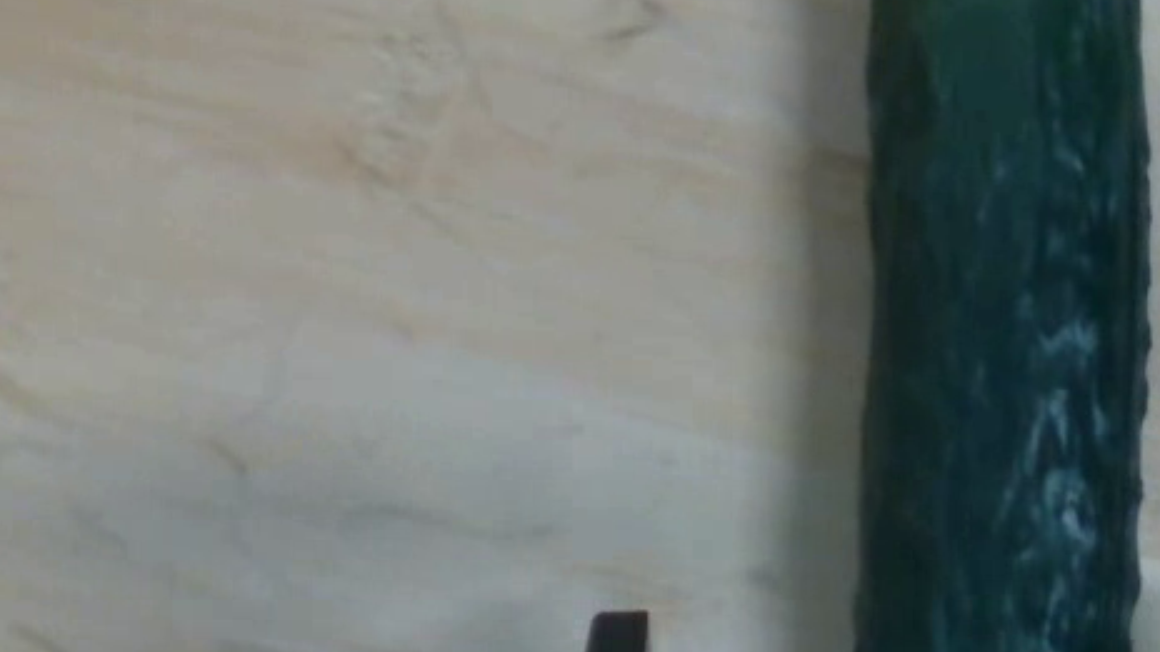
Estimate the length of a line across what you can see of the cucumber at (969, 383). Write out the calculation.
Physical size ≈ 3.7 cm
Edge pixels: (869, 381), (1146, 387)
Size in pixels = √((1146 - 869)² + (387 - 381)²) = 277 px
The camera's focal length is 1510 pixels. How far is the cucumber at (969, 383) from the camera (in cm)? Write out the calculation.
Distance from the camera = focal length · physical size / size in pixels = 1510 · 3.7 / 277 = 20.2 cm
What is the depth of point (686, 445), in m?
0.229
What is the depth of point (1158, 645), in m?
0.228
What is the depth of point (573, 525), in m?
0.227
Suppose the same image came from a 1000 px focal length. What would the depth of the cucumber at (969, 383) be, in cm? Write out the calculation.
Distance from the camera = focal length · physical size / size in pixels = 1000 · 3.7 / 277 = 13.4 cm
